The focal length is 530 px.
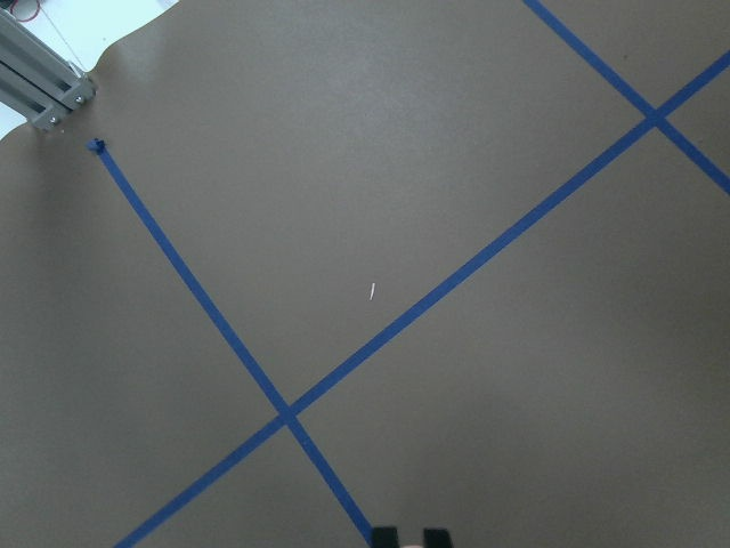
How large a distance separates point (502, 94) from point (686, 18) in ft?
0.545

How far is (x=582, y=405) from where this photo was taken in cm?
40.6

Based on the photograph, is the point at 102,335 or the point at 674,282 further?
the point at 102,335

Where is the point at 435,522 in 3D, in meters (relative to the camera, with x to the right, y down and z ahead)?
(0.053, 0.193, 0.407)

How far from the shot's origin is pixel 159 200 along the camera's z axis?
0.502 meters

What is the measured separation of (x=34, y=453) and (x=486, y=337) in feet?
1.357

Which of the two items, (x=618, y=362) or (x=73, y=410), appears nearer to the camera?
(x=618, y=362)

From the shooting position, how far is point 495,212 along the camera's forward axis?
1.463 ft

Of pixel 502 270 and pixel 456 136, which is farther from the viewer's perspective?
pixel 456 136

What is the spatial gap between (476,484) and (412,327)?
13.1cm

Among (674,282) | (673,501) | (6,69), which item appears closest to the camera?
(673,501)

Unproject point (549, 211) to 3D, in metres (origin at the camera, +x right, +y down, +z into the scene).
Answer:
(0.152, -0.050, 0.439)

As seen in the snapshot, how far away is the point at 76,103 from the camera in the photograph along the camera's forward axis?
1.718 ft

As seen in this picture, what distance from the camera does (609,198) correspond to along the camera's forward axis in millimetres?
432

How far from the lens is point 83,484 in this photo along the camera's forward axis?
1.509ft

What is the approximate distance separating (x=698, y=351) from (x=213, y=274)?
40.2cm

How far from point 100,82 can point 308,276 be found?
306 millimetres

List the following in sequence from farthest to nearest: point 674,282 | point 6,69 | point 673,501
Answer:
1. point 6,69
2. point 674,282
3. point 673,501

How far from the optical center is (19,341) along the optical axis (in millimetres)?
497

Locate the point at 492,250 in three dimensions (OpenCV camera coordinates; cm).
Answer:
(10.5, -1.8, 44.0)

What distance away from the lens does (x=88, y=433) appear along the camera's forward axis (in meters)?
0.468

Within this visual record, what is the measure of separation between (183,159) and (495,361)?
0.342m

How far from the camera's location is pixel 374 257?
456 millimetres
